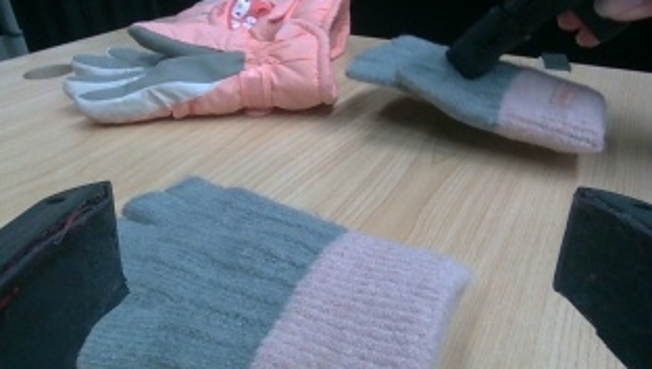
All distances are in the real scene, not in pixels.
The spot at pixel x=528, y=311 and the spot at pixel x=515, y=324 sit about 1 cm from each other.
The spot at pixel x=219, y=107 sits 32 cm from the camera.
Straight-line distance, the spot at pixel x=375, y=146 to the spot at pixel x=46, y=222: 23 cm.
